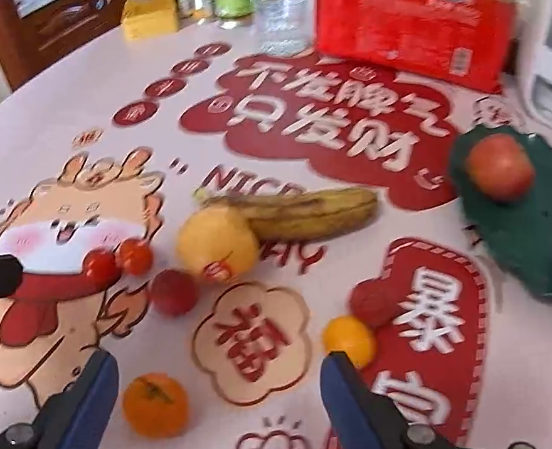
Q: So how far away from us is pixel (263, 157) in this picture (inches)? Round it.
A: I'd estimate 15 inches.
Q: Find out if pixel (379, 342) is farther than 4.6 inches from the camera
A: Yes.
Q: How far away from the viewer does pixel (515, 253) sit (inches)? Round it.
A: 11 inches from the camera.
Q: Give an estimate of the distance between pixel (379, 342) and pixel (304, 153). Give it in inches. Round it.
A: Straight line: 8 inches.
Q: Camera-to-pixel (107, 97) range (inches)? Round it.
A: About 19 inches.
